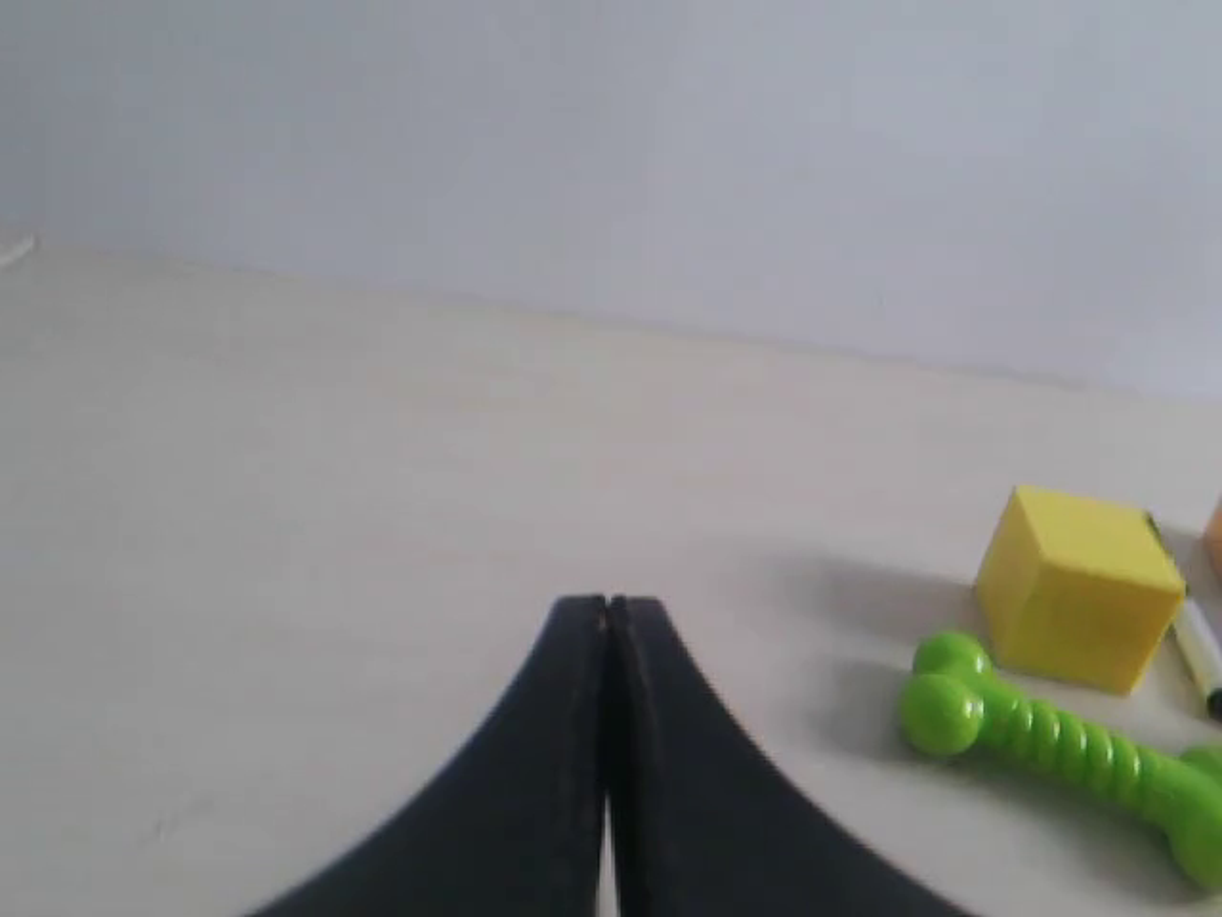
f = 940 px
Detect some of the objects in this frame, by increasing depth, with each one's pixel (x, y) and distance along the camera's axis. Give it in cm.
1. green dumbbell toy: [953, 702]; 36.4 cm
2. yellow cube block: [1070, 589]; 40.5 cm
3. white and black marker: [1194, 635]; 45.6 cm

